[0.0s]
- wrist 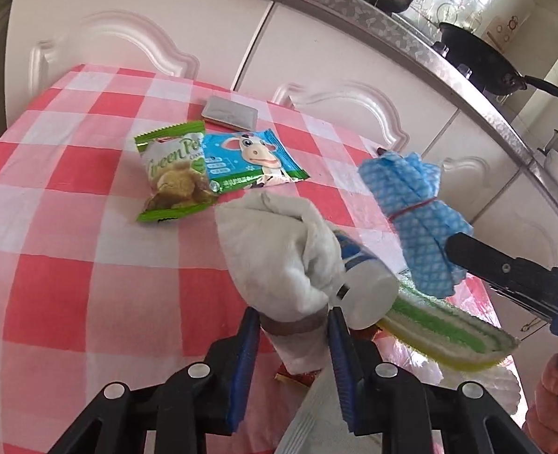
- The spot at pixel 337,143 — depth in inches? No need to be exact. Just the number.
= 16
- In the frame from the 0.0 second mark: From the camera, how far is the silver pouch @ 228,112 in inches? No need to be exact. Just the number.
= 12
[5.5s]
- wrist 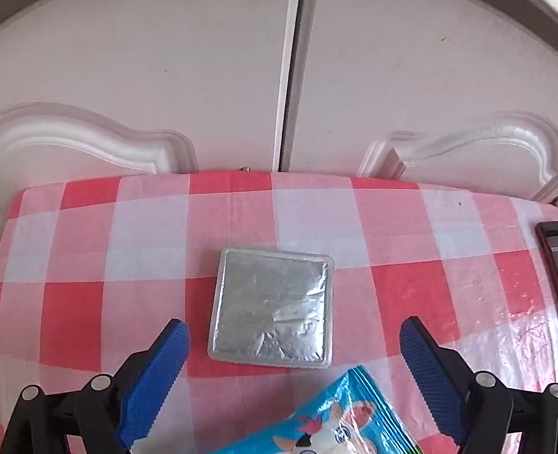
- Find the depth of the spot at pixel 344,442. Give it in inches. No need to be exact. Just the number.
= 4
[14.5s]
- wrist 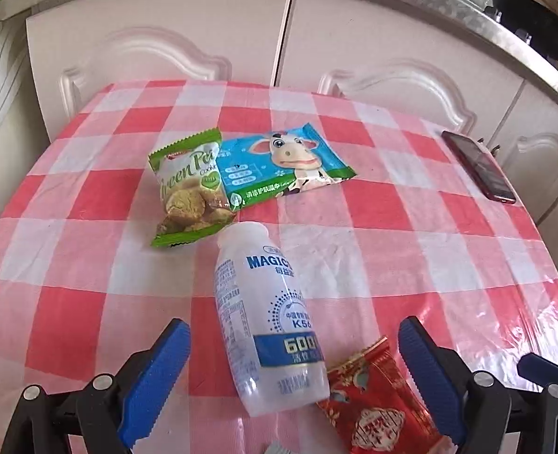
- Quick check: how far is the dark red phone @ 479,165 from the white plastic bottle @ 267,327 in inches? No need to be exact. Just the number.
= 14
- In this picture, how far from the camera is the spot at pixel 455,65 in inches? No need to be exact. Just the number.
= 13
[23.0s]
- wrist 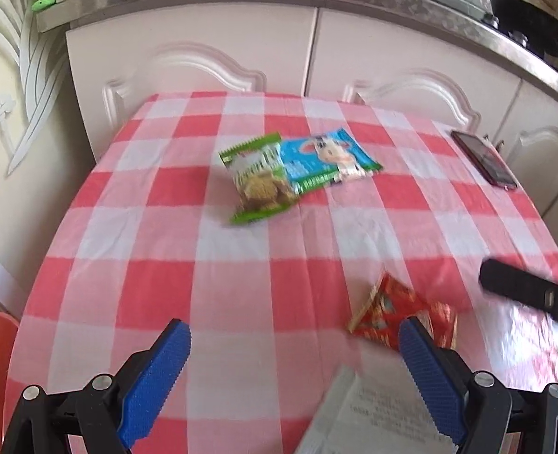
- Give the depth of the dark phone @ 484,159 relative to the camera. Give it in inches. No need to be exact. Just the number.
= 14
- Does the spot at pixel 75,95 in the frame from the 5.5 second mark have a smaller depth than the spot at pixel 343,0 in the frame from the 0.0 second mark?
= yes
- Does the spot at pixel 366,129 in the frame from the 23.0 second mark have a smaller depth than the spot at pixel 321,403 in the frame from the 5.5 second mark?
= no
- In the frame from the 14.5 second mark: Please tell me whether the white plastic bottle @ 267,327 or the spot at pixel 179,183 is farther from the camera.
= spot at pixel 179,183
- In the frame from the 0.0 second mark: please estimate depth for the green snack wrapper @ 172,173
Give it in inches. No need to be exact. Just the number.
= 7
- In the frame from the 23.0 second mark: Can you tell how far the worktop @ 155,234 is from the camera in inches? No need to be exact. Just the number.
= 9
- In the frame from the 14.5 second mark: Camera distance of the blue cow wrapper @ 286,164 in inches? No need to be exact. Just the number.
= 9
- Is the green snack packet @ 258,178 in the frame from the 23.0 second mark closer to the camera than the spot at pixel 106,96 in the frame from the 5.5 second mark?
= no
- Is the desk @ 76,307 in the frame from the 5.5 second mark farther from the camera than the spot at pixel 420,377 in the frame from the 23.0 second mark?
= yes
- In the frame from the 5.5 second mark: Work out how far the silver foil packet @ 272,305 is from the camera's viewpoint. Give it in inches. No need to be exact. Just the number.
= 6
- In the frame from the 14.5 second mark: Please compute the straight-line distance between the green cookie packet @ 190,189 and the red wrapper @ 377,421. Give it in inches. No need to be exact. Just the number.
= 7
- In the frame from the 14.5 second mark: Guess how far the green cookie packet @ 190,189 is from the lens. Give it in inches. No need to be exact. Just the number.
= 7
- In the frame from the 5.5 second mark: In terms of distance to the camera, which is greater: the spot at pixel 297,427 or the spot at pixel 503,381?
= spot at pixel 503,381
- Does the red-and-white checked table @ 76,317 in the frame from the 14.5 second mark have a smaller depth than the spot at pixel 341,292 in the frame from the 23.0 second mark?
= yes
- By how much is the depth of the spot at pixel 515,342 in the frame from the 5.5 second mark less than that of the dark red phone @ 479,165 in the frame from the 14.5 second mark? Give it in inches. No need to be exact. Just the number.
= 6
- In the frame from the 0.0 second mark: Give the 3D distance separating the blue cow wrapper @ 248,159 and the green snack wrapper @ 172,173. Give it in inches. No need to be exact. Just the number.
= 3
